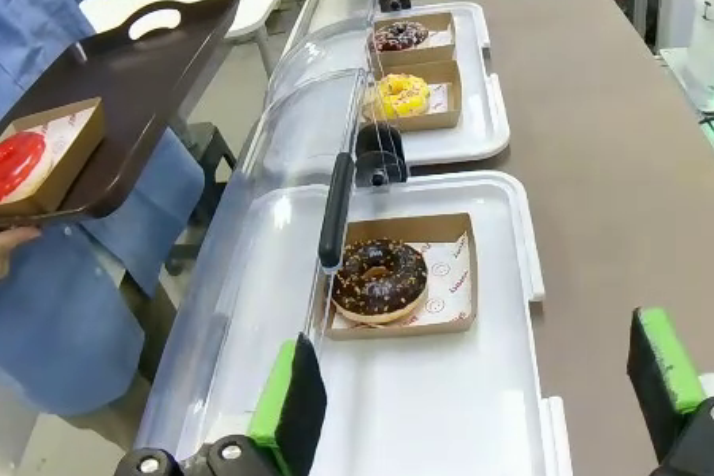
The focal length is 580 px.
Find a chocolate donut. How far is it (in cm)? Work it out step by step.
Position in the image: (381, 275)
Endpoints: (335, 281), (426, 281)
Span in pixels = 426 - 335 = 91 px
Real span ≈ 8.2 cm
Depth = focal length * real span / span in pixels = 580 * 8.2 / 91 = 52.3 cm
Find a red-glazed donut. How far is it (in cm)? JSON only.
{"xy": [11, 161], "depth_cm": 39.4}
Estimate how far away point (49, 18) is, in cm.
56.0
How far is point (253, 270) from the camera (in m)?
0.558
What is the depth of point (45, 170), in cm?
38.5
